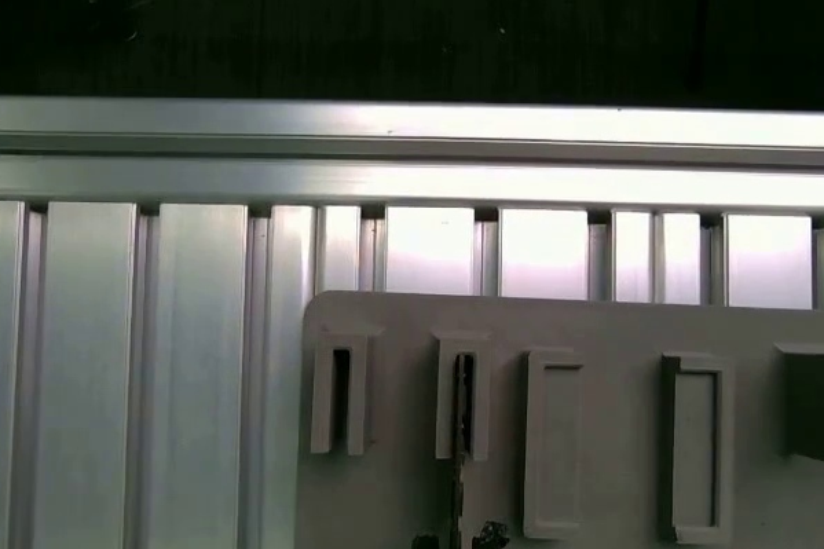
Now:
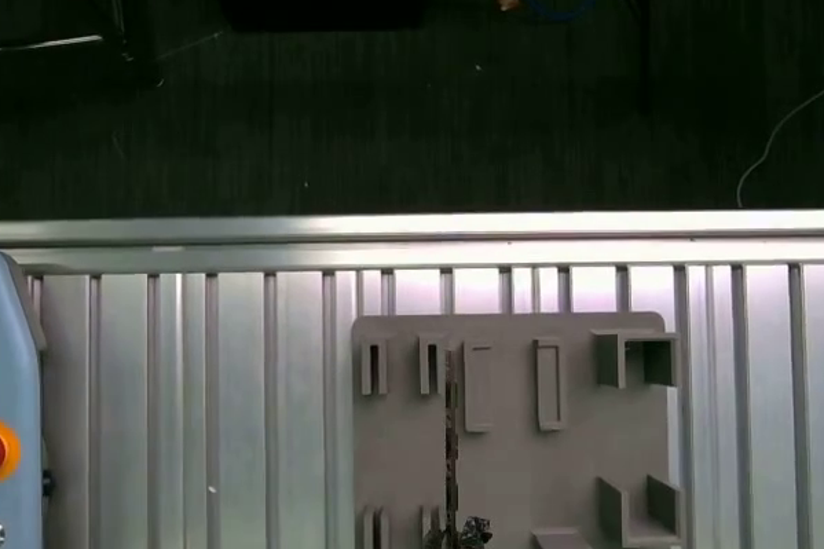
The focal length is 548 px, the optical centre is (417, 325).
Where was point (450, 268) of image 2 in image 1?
[495, 209]
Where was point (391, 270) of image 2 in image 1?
[381, 208]
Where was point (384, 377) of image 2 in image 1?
[360, 417]
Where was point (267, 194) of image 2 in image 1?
hidden
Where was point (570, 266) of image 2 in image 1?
[724, 213]
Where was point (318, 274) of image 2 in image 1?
[241, 211]
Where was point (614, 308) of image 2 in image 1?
[809, 303]
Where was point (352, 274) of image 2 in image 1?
[306, 213]
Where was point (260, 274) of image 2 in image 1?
[130, 207]
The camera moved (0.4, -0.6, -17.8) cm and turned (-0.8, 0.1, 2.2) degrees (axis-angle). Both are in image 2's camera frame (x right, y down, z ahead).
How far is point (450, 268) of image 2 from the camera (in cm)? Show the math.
In image 1: (495, 209)
Lens distortion: small
Without the rotation = (495, 209) rotated by (0.8, -0.1, -2.2) degrees = (490, 198)
Shift in y = 198 - 268 = -70 px
Pixels from centre = 198 - 325 = -127 px
Depth = (focal length * move down - pixels from centre * move ahead) / shift = (548 * (-0.6) - (-127) * (-17.8)) / (-70) = (-328.8 - 2260.6) / (-70) = -2589.4 / (-70) = 37.0 cm
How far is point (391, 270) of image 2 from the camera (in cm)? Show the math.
In image 1: (381, 208)
Lens distortion: small
Without the rotation = (381, 208) rotated by (0.8, -0.1, -2.2) degrees = (375, 201)
Shift in y = 201 - 270 = -69 px
Pixels from centre = 201 - 325 = -124 px
Depth = (focal length * move down - pixels from centre * move ahead) / shift = (548 * (-0.6) - (-124) * (-17.8)) / (-69) = (-328.8 - 2207.2) / (-69) = -2536 / (-69) = 36.8 cm
